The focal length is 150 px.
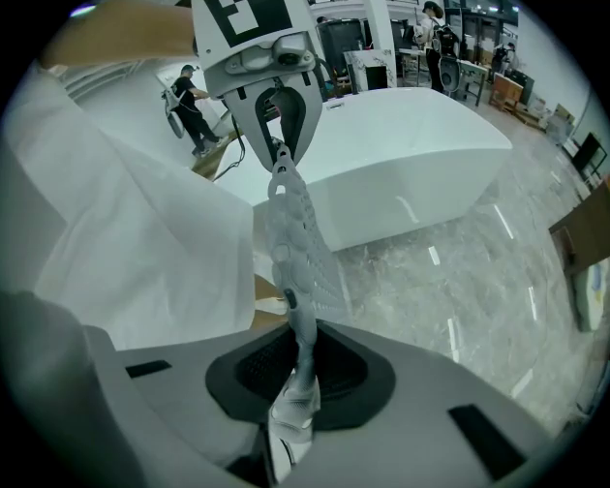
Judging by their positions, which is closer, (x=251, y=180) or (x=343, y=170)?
(x=343, y=170)

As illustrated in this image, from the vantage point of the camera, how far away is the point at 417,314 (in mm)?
644

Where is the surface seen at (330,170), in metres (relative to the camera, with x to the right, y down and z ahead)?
(0.081, -0.233, 0.433)

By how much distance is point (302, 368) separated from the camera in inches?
3.20

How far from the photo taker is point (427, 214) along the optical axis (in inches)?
26.78

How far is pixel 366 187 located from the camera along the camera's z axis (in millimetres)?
478

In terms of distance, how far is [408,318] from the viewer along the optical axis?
65.4 centimetres

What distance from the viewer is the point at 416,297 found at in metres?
0.680

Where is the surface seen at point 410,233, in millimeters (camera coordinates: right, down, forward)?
(683, -70, 830)

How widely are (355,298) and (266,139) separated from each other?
84.8cm

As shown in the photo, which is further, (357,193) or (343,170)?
(357,193)

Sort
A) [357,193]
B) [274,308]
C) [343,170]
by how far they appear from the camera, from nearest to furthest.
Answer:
[343,170], [357,193], [274,308]

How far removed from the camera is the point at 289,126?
5.49 inches

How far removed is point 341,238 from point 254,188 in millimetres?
516

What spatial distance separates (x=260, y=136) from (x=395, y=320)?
0.936 metres

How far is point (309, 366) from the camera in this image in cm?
8.3

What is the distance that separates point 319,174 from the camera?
1.460 ft

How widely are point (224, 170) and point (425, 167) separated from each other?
37.26 inches

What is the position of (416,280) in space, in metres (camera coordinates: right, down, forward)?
(0.654, 0.209, 0.716)

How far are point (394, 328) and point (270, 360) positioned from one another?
2.879 ft

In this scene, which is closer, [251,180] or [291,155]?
[291,155]

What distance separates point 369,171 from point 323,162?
17.6 cm

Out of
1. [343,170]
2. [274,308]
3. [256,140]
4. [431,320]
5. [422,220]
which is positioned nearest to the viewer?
[256,140]
